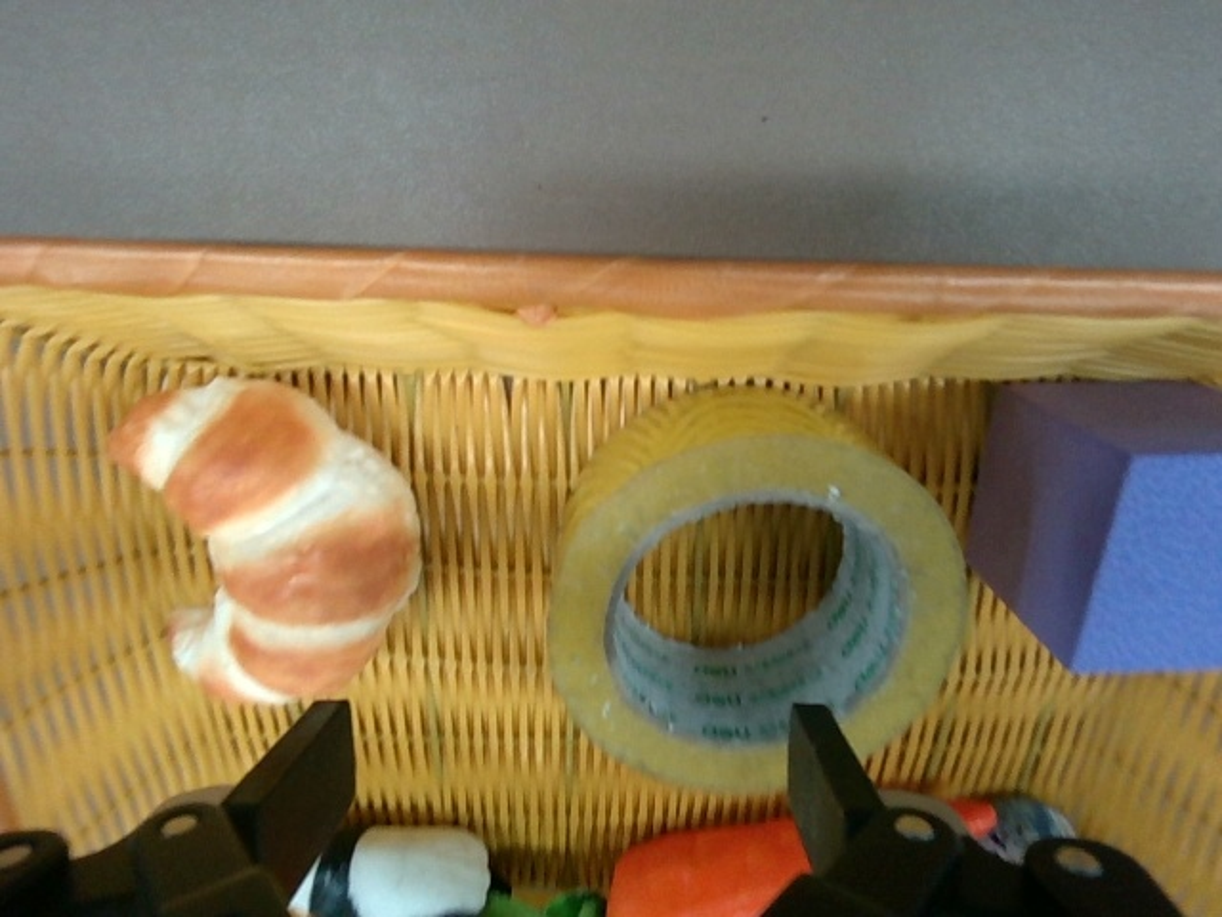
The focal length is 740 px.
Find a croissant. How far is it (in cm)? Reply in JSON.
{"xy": [277, 526], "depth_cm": 18.5}
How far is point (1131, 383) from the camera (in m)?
0.211
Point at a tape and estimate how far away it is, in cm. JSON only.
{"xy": [764, 434], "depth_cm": 17.8}
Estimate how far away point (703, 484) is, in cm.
18.2
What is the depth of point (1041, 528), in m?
0.199
